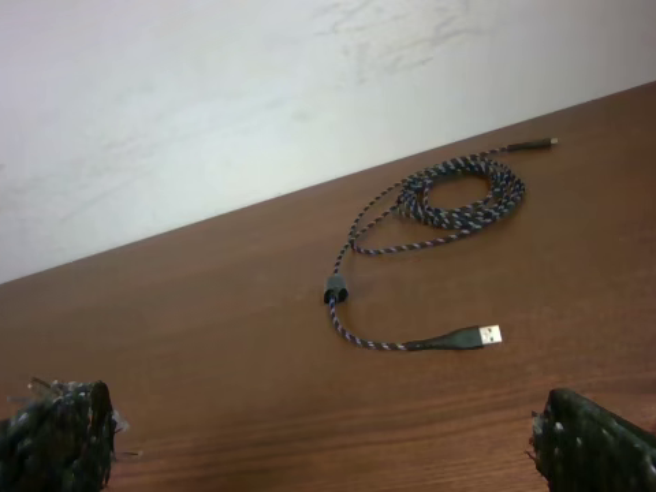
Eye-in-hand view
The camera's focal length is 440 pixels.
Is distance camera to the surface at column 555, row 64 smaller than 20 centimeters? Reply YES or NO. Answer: NO
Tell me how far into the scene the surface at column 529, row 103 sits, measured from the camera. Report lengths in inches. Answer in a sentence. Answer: The distance from the camera to the surface at column 529, row 103 is 22.4 inches.
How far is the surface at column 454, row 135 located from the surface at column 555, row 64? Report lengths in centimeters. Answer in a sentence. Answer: A string stretched from the surface at column 454, row 135 to the surface at column 555, row 64 would measure 14.5 centimeters.
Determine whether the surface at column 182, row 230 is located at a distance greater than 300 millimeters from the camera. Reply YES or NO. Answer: YES
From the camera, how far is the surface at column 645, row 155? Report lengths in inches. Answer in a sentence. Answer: Looking through the camera, the surface at column 645, row 155 is about 16.8 inches away.
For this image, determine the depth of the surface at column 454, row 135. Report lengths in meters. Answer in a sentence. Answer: The camera is separated from the surface at column 454, row 135 by 0.594 meters.
